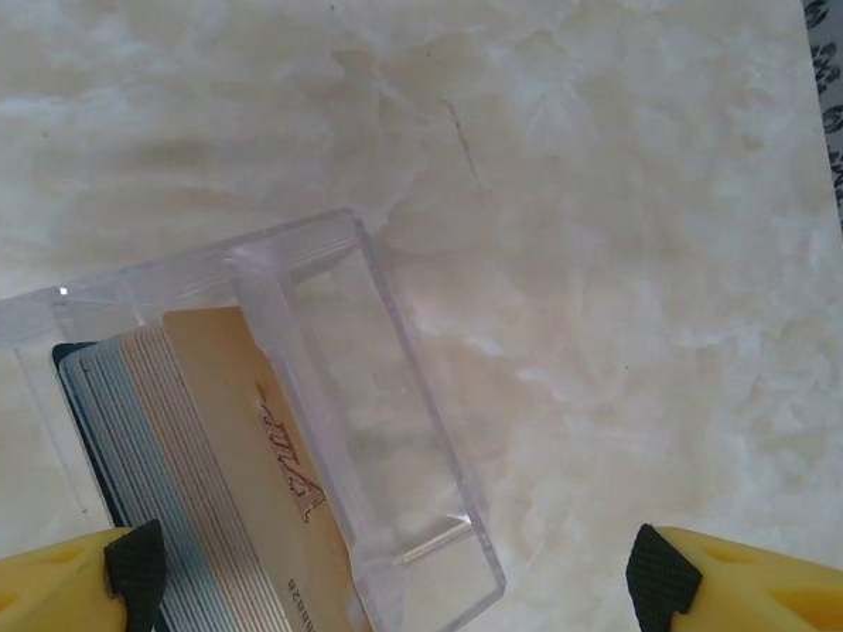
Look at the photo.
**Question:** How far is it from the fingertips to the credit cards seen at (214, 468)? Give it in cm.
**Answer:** 4 centimetres

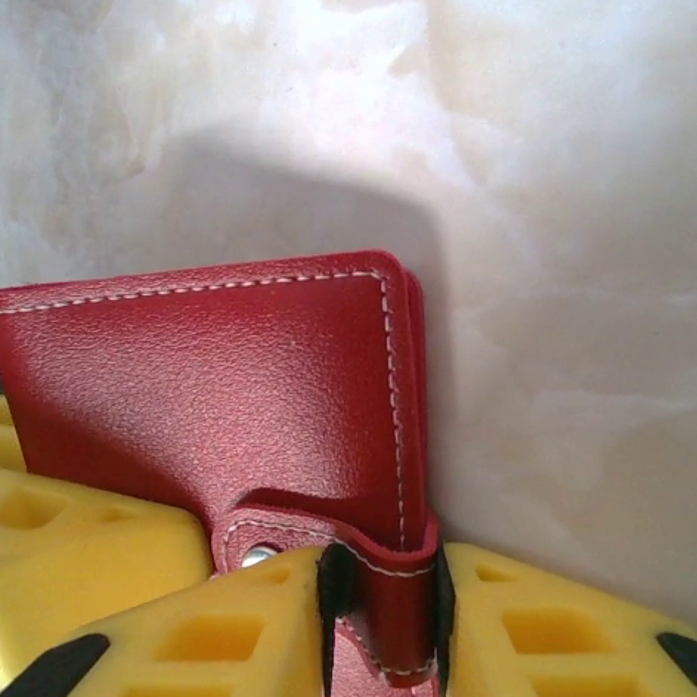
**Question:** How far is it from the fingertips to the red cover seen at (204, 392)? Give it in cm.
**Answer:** 4 centimetres

